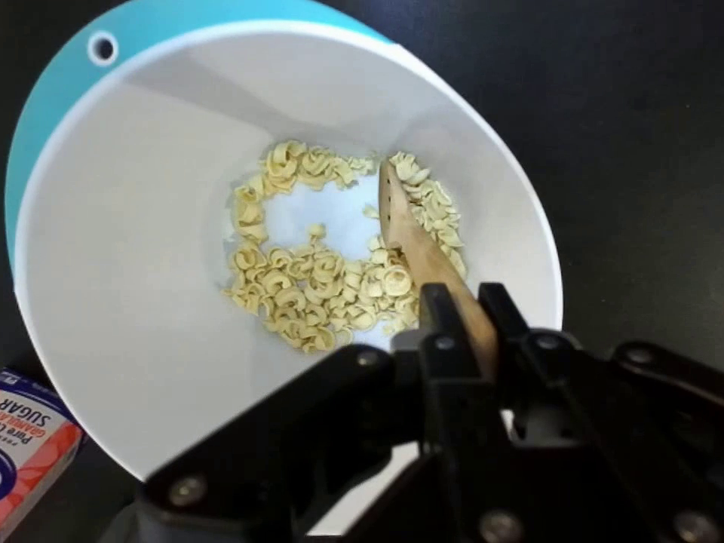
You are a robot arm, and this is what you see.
[INFO] depth separation point (x=71, y=101) to point (x=55, y=268): 0.049 metres
[INFO] distance to point (x=271, y=330) minus distance to point (x=222, y=139): 0.074 metres
[INFO] point (x=619, y=31) distance to camera: 0.383 metres
